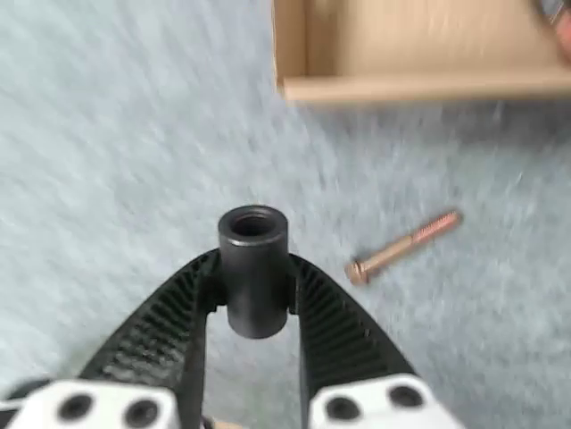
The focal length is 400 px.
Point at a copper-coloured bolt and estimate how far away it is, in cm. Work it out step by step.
Pixel: (407, 246)
Edge pixels: (349, 277), (461, 219)
Size in the image = sqrt((461 - 349)^2 + (277 - 219)^2) = 126 px
Real size: about 7.3 cm
Distance = focal length * real size / size in the image = 400 * 7.3 / 126 = 23.2 cm
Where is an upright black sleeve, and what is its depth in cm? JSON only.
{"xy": [253, 244], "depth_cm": 10.9}
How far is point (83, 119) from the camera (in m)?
0.29
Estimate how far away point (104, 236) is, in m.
0.30
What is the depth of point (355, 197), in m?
0.24
